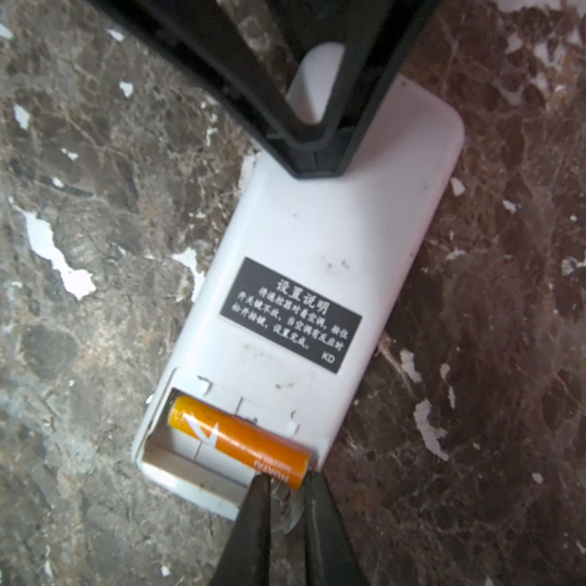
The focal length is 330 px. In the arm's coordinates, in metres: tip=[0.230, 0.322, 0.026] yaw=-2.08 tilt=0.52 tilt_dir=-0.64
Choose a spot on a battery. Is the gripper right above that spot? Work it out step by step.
Battery: pixel (240, 440)
Where the gripper would land: (280, 492)
Gap right in the picture ≈ -0.012 m
Gap up in the picture ≈ 0.015 m
Picture right, in the arm's axes = (cos(yaw), sin(yaw)) = (cos(-2.08), sin(-2.08)) = (-0.487, -0.873)
Picture up, in the arm's axes = (-sin(yaw), cos(yaw)) = (0.873, -0.487)
Move = gap right × picture right + gap up × picture up = -0.012 × (-0.487, -0.873) + 0.015 × (0.873, -0.487) = (0.019, 0.003) m
Goal = tip + move = (0.230, 0.322) + (0.019, 0.003) = (0.249, 0.325) m
Length of the move = √(0.019² + 0.003²) = 0.019 m
Lined up (within 0.02 m)? 0.019 < 0.02, so yes
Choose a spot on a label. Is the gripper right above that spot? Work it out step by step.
Label: pixel (270, 303)
Where the gripper would land: (280, 492)
Gap right in the picture ≈ -0.003 m
Gap up in the picture ≈ 0.051 m
Picture right, in the arm's axes = (cos(yaw), sin(yaw)) = (cos(-2.08), sin(-2.08)) = (-0.487, -0.873)
Picture up, in the arm's axes = (-sin(yaw), cos(yaw)) = (0.873, -0.487)
Move = gap right × picture right + gap up × picture up = -0.003 × (-0.487, -0.873) + 0.051 × (0.873, -0.487) = (0.046, -0.022) m
Goal = tip + move = (0.230, 0.322) + (0.046, -0.022) = (0.276, 0.300) m
Length of the move = √(0.046² + (-0.022)²) = 0.051 m
Lined up (within 0.02 m)? 0.051 ≥ 0.02, so no
